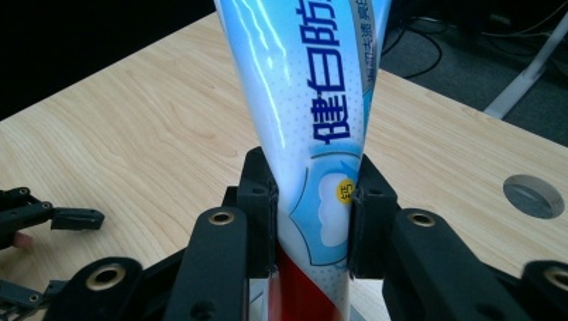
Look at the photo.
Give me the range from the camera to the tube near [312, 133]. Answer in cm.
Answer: The tube near [312, 133] sits about 7.2 cm away.
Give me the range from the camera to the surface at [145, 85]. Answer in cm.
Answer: The surface at [145, 85] sits about 43.2 cm away.
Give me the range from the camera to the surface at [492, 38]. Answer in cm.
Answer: The surface at [492, 38] sits about 157.9 cm away.
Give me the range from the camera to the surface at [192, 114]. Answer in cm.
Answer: The surface at [192, 114] sits about 38.7 cm away.
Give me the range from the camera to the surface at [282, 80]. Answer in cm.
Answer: The surface at [282, 80] sits about 6.8 cm away.
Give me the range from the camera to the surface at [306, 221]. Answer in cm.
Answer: The surface at [306, 221] sits about 7.7 cm away.
